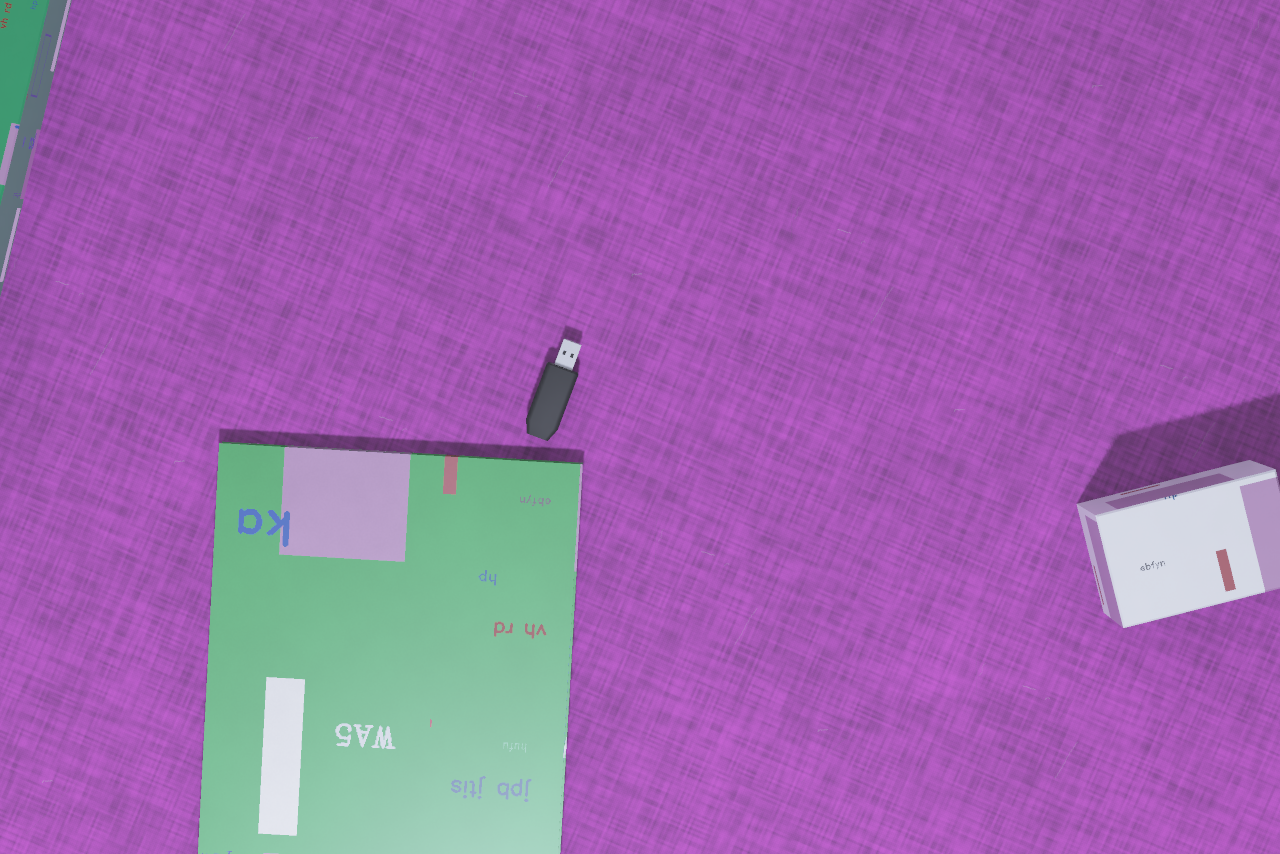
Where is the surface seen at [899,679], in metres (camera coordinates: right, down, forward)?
(0.113, 0.110, 1.448)

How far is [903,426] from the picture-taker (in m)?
1.442

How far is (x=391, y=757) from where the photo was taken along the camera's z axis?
1438 millimetres

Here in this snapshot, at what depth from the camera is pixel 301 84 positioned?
1434 millimetres

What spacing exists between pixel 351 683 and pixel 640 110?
0.276m

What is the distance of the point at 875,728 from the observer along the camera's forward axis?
1449 mm

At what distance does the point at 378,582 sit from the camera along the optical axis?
143.4 cm

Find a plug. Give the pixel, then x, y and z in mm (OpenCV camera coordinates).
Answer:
(553,393), at (-37, -14, 1428)

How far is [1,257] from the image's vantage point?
4.652ft

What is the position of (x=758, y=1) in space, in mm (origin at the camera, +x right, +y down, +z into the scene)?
(51, -183, 1432)

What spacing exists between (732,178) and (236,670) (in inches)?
11.85

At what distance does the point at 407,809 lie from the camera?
56.68 inches

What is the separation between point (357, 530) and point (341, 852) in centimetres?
14.0

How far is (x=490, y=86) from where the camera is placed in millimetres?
1434
